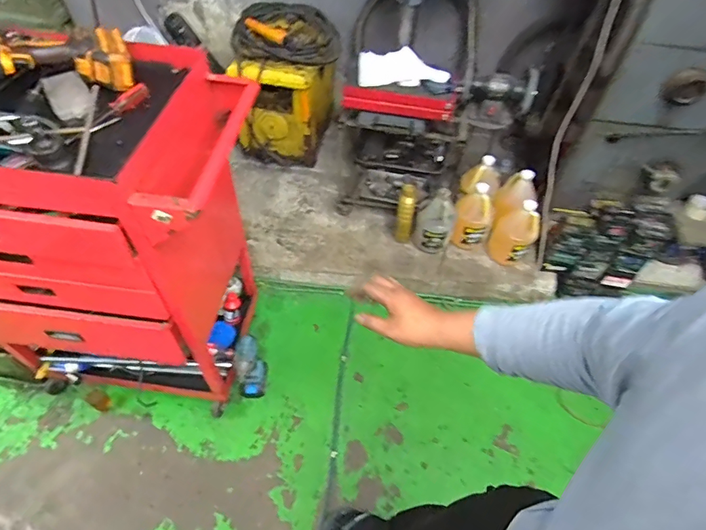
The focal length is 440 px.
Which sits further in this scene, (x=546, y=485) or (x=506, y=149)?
(x=506, y=149)

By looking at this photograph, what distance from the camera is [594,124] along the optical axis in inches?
55.10

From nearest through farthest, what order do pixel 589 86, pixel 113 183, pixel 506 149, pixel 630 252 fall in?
1. pixel 113 183
2. pixel 589 86
3. pixel 630 252
4. pixel 506 149

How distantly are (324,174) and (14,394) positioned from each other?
140.4cm

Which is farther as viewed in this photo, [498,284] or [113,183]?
[498,284]

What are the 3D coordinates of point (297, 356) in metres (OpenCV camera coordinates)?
(-0.198, 0.325, 1.557)

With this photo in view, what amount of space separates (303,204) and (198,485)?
3.659 feet

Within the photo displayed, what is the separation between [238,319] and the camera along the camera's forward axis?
57.89 inches

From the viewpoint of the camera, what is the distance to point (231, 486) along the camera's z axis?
4.257ft

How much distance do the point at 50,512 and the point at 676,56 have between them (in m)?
2.149

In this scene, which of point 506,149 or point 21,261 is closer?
point 21,261

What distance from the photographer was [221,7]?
6.476ft

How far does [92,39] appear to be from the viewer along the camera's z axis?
0.816 m

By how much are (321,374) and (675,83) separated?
4.567ft

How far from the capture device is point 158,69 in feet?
3.011

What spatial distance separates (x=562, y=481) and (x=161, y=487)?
121.9 cm

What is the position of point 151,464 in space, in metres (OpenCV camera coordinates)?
(-0.606, 0.599, 1.321)

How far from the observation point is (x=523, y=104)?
1.510 meters

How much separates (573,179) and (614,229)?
0.225m

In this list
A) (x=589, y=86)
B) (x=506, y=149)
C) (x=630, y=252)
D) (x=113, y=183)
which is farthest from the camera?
(x=506, y=149)

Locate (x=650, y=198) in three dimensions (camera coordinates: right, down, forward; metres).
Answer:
(1.060, -0.237, 1.560)

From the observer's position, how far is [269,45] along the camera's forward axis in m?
1.608

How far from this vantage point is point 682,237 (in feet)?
5.217
